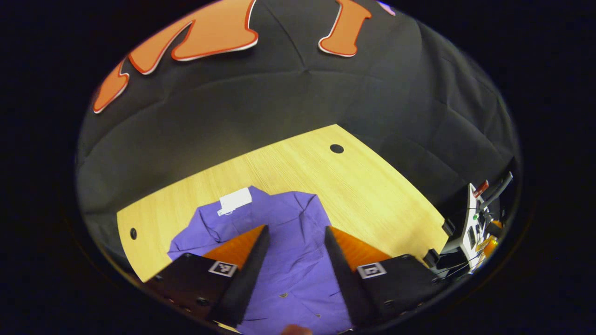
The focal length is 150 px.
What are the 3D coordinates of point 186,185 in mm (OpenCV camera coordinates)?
(-358, 54, 382)

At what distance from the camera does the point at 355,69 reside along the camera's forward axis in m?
0.34

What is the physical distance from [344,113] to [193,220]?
0.67 meters

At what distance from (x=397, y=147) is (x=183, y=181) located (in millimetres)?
977

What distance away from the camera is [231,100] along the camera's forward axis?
11.17 inches

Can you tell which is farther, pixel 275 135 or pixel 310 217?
pixel 275 135

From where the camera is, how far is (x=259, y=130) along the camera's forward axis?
0.43 metres

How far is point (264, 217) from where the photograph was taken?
32.2 centimetres

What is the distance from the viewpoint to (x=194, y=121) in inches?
10.68

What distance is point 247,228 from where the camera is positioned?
30.0cm

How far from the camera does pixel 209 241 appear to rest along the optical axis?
0.27 meters

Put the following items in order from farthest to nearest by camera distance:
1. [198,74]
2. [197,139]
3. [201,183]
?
[201,183] → [197,139] → [198,74]

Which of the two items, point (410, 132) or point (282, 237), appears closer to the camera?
point (282, 237)

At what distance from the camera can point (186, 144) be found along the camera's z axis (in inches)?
12.22

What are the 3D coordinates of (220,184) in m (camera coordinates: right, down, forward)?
(-0.226, 0.046, 0.397)

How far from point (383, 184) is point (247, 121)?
0.46m

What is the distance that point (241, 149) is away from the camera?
18.08 inches

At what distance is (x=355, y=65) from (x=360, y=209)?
49.3 cm

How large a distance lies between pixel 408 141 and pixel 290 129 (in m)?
0.60

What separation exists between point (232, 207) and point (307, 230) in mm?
193

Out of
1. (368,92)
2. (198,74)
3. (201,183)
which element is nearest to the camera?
(198,74)

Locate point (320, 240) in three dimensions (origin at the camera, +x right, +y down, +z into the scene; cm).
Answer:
(4.7, 16.5, 27.5)
